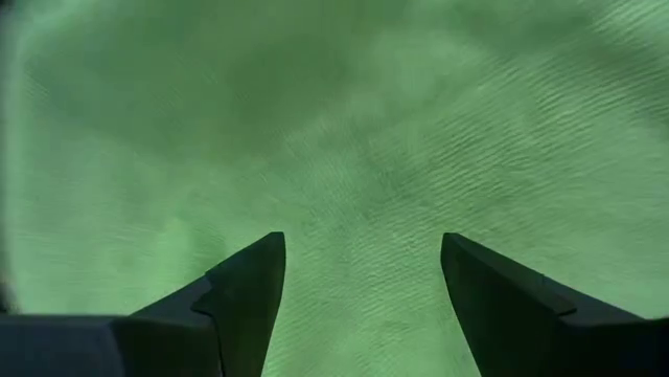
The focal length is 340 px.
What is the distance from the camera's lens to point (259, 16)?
0.107 meters

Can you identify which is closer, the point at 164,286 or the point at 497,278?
the point at 497,278

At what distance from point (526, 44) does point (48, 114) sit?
0.167 meters

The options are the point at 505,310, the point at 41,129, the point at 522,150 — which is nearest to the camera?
the point at 505,310

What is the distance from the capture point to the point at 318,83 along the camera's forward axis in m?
0.109

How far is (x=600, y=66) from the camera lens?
9.5 cm

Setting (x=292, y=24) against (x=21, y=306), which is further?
(x=21, y=306)

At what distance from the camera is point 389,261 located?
0.123 metres

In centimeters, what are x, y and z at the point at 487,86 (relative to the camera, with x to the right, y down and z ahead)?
(4.5, -3.1, 10.1)

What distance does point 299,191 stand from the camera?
0.390 feet

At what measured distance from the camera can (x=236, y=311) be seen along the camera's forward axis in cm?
6.6

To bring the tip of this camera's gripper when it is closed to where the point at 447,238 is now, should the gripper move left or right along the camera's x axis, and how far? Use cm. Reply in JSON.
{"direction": "right", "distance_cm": 2.4}

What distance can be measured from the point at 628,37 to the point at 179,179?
5.85 inches

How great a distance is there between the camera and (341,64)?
106mm

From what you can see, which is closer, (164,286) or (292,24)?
(292,24)

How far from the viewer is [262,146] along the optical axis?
0.117m

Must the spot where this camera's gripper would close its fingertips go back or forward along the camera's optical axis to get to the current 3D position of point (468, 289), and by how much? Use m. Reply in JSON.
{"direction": "back", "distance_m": 0.021}

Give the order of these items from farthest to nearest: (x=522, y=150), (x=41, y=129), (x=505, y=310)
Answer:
(x=41, y=129)
(x=522, y=150)
(x=505, y=310)

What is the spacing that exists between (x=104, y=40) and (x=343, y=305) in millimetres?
128

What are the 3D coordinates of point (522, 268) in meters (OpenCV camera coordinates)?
(0.044, 0.018, 0.080)

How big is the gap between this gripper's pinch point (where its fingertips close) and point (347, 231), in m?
0.014

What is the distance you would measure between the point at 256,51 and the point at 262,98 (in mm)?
15

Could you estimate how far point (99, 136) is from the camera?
12.7cm

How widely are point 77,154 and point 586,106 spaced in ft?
0.582

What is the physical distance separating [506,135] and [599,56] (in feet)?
0.104

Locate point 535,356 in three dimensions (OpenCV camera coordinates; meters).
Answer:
(0.039, 0.032, 0.065)

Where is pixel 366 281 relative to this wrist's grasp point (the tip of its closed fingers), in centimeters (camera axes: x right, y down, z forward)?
(0.1, 1.4, 1.6)
